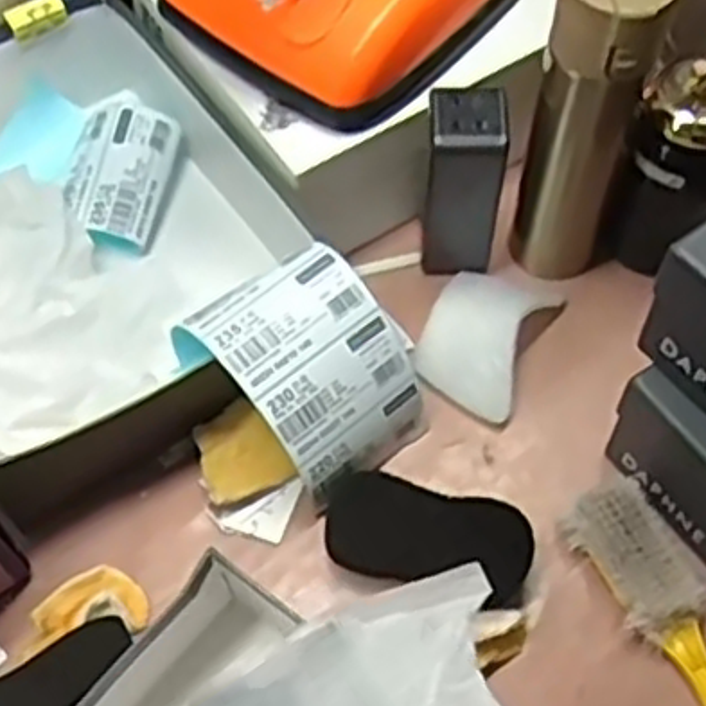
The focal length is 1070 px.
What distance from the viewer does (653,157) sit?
2.295 feet

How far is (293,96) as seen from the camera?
709 mm

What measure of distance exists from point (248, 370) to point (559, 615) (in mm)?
247

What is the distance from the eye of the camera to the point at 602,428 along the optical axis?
72.5 centimetres

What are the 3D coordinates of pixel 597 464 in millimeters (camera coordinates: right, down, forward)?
(161, 74, 707)

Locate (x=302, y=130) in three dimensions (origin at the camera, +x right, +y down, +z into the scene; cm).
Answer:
(-3.2, -13.9, 70.7)

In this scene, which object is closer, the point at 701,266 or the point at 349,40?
the point at 701,266

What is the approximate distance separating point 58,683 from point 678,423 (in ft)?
1.298

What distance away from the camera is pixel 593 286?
30.68 inches

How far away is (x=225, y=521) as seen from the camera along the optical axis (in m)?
0.684

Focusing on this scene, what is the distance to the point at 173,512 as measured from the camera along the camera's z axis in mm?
699

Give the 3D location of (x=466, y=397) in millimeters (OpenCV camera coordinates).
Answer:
(76, 31, 723)

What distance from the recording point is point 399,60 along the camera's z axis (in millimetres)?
692

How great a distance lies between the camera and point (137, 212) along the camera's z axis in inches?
30.94

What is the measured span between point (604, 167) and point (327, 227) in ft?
0.691

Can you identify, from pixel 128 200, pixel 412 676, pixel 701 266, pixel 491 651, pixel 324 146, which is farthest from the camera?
pixel 128 200

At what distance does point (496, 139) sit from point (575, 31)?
8.6cm

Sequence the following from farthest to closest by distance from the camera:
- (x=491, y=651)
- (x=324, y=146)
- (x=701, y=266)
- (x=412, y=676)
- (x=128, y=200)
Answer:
(x=128, y=200)
(x=324, y=146)
(x=491, y=651)
(x=701, y=266)
(x=412, y=676)

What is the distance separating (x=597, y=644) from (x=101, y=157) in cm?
48.2

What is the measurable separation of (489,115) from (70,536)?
37.6 centimetres

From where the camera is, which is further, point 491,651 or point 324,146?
point 324,146

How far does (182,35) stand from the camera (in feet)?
2.458

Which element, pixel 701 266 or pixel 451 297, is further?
pixel 451 297
